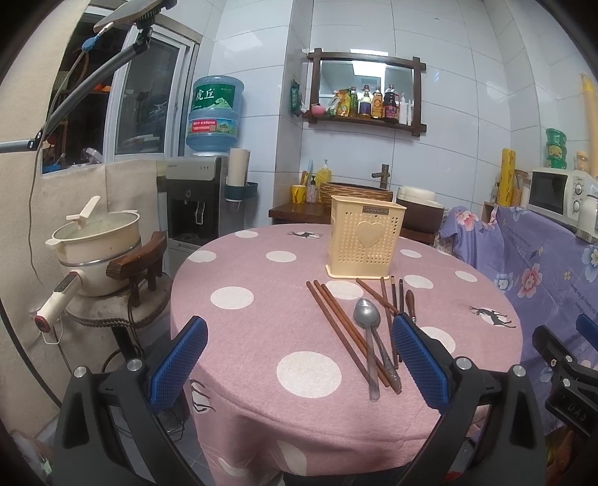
**Guess how far the point at x=459, y=194 is from the lens.**
119.3 centimetres.

**How far off is the point at x=425, y=185 from whoever took this picture?**
125.3 centimetres.

**What's the as-the-crow-flies distance from the point at x=459, y=194 to the point at x=333, y=420?**
153.1 centimetres.

**What's the range from the camera to the point at x=154, y=90?**
80.7 centimetres.

**Depth order question: does the point at x=264, y=373 come after the point at x=333, y=420 going away from the camera? Write 1 for yes and 0 for no.**
1

**Camera-to-point at x=365, y=361 range?**
24.3 centimetres.

